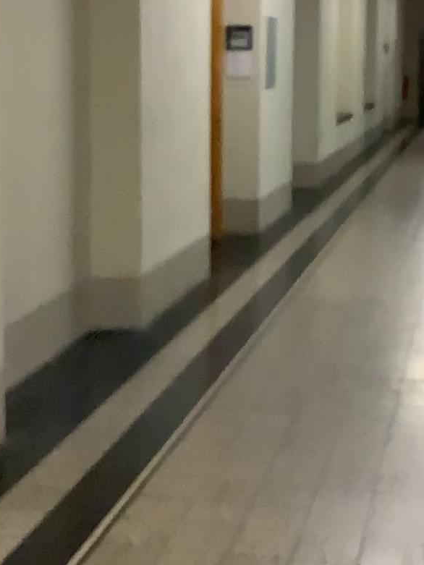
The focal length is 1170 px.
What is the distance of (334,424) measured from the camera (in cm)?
479

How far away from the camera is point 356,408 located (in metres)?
4.98

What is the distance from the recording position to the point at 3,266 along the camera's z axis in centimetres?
469

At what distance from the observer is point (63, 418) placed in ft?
15.4

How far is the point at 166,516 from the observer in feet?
12.8
